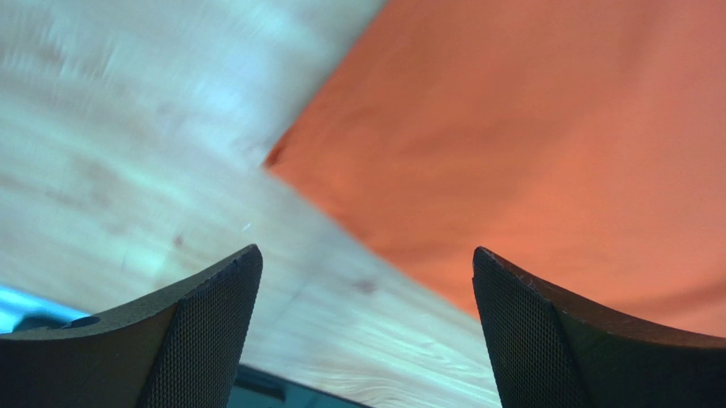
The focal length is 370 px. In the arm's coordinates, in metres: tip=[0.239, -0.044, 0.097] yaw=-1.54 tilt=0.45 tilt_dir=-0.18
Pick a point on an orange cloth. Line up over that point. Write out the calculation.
Orange cloth: pixel (545, 144)
Spot straight below the gripper: (353, 177)
Gap right in the image ≈ 0.121 m
Gap up in the image ≈ 0.019 m
Image right, in the arm's axes = (cos(yaw), sin(yaw)) = (cos(-1.54), sin(-1.54)) = (0.031, -1.000)
Image up, in the arm's axes = (-sin(yaw), cos(yaw)) = (1.000, 0.031)
Move = gap right × image right + gap up × image up = 0.121 × (0.031, -1.000) + 0.019 × (1.000, 0.031) = (0.023, -0.120) m
Goal = tip + move = (0.239, -0.044) + (0.023, -0.120) = (0.262, -0.164) m
Distance to move = √(0.023² + (-0.120)²) = 0.122 m
Lined up before the move (within 0.02 m)? 0.122 ≥ 0.02, so no
